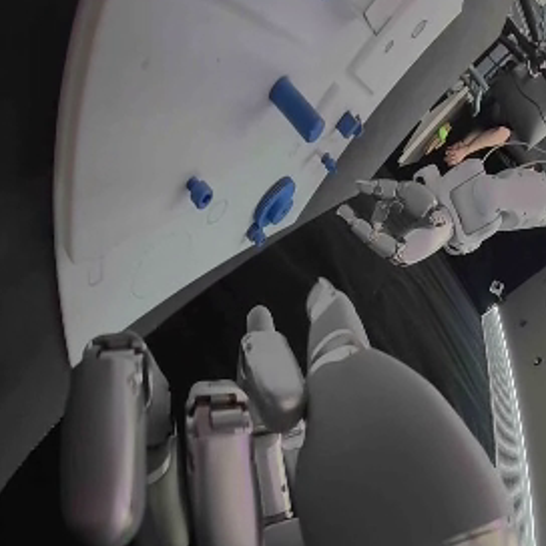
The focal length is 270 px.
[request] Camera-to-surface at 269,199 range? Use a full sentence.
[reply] The distance from the camera to the surface at 269,199 is 0.312 m.
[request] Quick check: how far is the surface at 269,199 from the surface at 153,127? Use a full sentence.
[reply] In the real scene, the surface at 269,199 and the surface at 153,127 are separated by 0.199 m, point to point.
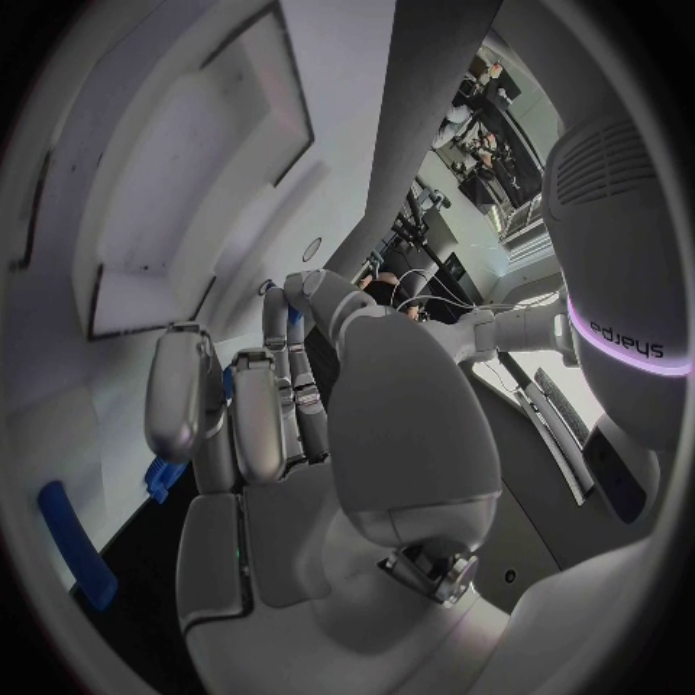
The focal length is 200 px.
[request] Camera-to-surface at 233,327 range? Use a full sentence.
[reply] The distance from the camera to the surface at 233,327 is 0.130 m.
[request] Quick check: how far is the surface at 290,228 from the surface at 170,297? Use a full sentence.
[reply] In the real scene, the surface at 290,228 and the surface at 170,297 are separated by 0.081 m, point to point.
